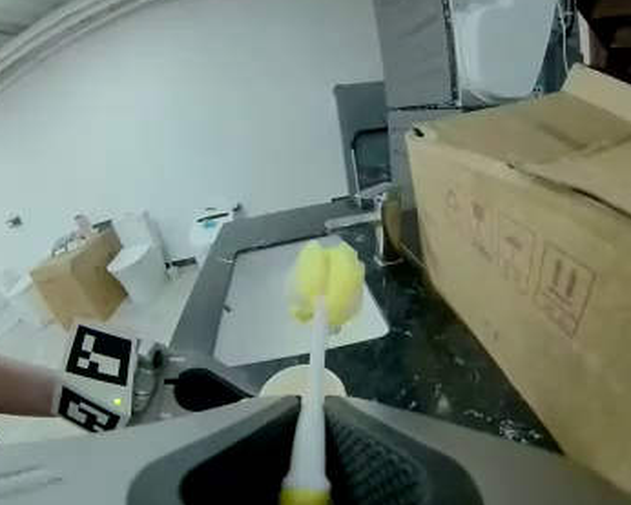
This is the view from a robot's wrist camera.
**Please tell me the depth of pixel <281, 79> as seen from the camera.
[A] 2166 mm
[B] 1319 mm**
[A] 2166 mm

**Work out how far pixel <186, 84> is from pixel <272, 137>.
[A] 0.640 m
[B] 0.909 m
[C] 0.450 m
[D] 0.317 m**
[B] 0.909 m

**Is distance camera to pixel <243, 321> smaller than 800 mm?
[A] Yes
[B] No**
[A] Yes

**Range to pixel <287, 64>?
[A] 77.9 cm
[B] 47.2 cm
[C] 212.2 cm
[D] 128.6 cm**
[C] 212.2 cm

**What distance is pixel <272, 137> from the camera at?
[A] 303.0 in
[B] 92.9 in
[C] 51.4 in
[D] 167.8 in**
[B] 92.9 in

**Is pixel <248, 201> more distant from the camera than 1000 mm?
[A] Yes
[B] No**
[A] Yes

